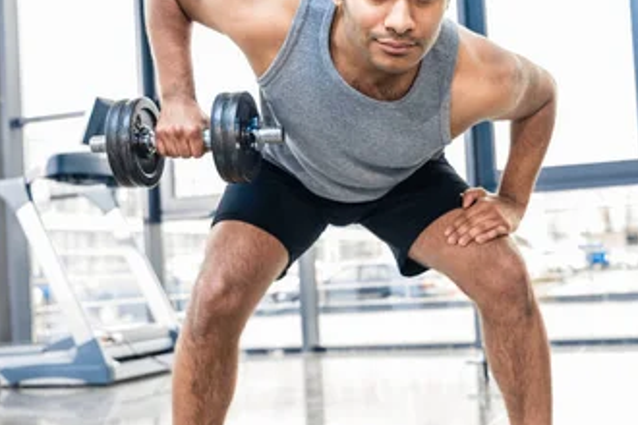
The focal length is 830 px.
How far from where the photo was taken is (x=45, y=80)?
231 inches

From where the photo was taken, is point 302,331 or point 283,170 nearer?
point 283,170

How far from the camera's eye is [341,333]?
194 inches

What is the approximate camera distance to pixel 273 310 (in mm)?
5183

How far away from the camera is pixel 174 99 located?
147 cm

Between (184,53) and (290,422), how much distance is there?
148cm

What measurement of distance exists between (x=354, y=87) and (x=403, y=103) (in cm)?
9

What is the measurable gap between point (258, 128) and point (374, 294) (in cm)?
360

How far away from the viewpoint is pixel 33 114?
583cm

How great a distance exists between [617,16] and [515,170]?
3.03 meters

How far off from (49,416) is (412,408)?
4.54 feet

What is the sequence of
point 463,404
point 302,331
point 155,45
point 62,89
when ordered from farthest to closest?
1. point 62,89
2. point 302,331
3. point 463,404
4. point 155,45

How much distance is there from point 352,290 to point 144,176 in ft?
11.6

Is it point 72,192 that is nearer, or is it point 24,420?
point 24,420

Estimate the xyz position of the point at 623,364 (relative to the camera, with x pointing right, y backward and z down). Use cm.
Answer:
(131, -346, 66)

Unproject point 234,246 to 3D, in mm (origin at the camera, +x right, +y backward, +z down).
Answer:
(-148, -1520, 61)

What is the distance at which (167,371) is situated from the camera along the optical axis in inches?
168

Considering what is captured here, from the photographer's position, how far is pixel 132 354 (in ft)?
13.5

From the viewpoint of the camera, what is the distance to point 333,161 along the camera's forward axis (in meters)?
1.50

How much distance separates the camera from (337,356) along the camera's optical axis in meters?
4.62

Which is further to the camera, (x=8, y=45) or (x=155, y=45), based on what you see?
(x=8, y=45)

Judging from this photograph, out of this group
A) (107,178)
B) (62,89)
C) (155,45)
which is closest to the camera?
(155,45)

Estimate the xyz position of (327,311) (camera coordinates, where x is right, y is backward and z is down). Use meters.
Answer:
(0.06, -4.93, 0.59)
